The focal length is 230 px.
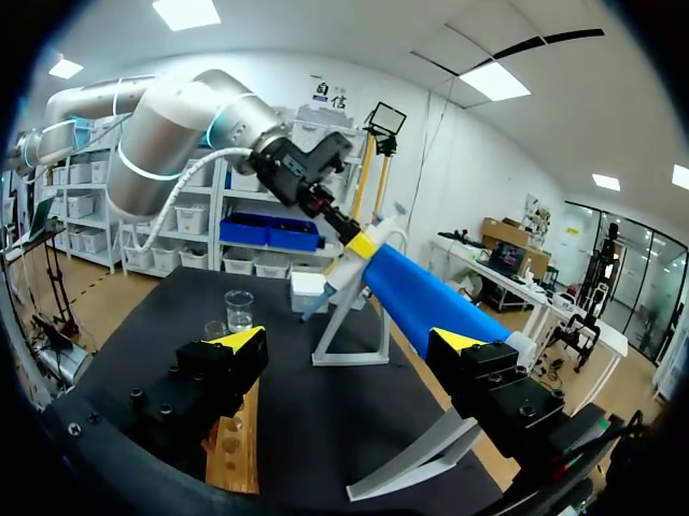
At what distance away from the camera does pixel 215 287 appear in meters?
0.60

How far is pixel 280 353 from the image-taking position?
425mm

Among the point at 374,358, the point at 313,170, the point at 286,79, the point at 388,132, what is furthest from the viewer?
the point at 286,79

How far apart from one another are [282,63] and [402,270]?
2.66m

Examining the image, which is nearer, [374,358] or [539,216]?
[374,358]

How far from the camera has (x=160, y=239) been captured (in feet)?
5.95

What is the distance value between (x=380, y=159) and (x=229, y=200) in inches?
65.84

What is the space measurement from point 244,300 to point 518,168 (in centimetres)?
416.8

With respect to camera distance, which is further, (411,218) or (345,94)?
(411,218)

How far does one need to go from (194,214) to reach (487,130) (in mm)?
3753

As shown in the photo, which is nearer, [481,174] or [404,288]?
[404,288]

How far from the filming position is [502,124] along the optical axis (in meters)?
2.32

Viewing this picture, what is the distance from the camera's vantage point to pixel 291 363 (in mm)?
401

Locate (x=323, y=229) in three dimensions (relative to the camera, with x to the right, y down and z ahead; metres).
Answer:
(-0.276, -0.233, 2.443)

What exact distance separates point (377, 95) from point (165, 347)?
2.75 metres

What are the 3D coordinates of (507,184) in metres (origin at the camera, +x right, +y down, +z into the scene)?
(2.527, -1.063, 2.870)

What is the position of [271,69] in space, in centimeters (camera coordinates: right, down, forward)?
(-83.4, -196.4, 176.4)

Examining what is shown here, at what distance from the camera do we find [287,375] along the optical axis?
369mm

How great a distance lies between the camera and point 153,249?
158.0 cm

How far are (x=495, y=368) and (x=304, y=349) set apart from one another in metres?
0.46

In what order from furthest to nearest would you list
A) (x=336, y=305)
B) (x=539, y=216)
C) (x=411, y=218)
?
(x=539, y=216) > (x=411, y=218) > (x=336, y=305)

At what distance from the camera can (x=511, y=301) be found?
2577 mm

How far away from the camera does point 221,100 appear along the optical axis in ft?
0.66
